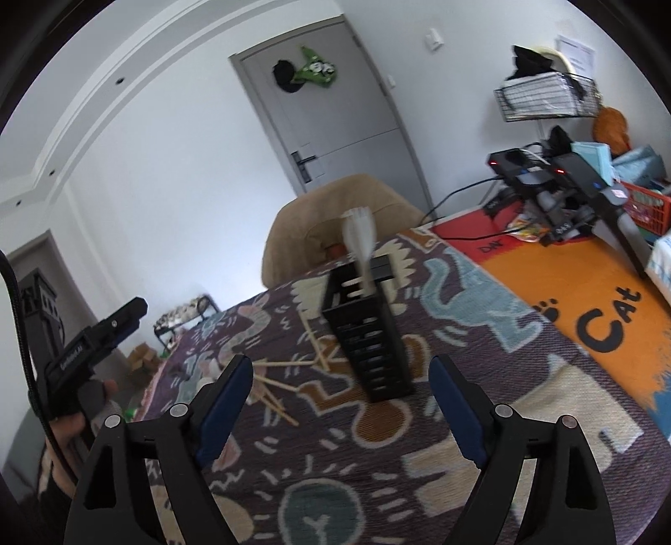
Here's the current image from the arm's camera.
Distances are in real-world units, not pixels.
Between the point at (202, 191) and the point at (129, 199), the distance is seventy-three centimetres.
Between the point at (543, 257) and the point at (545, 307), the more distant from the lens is the point at (543, 257).
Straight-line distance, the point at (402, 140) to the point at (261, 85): one hundred five centimetres.
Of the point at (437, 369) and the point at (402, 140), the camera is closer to the point at (437, 369).
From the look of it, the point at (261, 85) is one hundred twenty-eight centimetres from the camera.
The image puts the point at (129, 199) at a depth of one hundred forty-nine centimetres.
